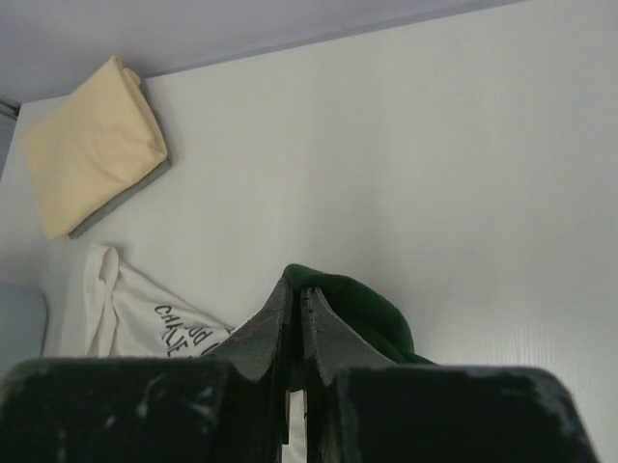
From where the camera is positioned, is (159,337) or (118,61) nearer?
(159,337)

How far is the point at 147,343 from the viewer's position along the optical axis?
548 millimetres

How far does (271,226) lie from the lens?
1.723 feet

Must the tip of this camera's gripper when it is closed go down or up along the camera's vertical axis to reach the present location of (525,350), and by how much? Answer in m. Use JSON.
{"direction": "down", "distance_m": 0.099}

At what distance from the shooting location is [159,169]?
0.617 m

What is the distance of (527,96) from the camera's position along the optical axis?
1.474 ft

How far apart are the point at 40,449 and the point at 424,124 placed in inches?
20.15

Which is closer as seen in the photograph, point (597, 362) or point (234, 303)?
point (597, 362)

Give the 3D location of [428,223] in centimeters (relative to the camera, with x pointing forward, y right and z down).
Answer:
(45.2, 14.3, -1.4)

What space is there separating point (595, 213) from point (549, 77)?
0.570 feet

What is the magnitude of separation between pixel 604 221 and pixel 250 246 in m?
0.415

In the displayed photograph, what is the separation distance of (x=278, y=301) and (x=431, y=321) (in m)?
0.350

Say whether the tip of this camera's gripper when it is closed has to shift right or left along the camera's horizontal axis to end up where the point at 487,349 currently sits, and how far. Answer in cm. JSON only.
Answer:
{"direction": "right", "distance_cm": 19.3}

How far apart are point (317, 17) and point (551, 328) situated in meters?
0.512

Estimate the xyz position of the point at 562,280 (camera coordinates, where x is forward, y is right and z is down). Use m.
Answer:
(0.390, 0.264, 0.047)

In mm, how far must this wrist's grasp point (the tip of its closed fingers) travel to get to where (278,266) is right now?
360

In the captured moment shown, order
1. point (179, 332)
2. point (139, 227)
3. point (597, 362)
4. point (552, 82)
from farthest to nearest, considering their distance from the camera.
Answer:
point (139, 227) > point (179, 332) > point (552, 82) > point (597, 362)

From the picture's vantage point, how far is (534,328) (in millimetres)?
388

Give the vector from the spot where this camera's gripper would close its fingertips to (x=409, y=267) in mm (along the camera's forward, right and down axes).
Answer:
(297, 123, 19)

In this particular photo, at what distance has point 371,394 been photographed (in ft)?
0.104

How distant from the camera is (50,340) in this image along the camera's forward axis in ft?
2.024

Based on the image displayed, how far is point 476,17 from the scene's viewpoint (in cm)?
49.8

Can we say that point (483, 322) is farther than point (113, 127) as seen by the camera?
No

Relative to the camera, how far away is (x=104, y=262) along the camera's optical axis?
0.607 metres

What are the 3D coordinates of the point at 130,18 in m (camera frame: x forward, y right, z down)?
(0.580, -0.276, -0.335)

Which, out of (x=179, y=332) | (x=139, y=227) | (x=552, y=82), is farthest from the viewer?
(x=139, y=227)

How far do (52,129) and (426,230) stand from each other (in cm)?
65.6
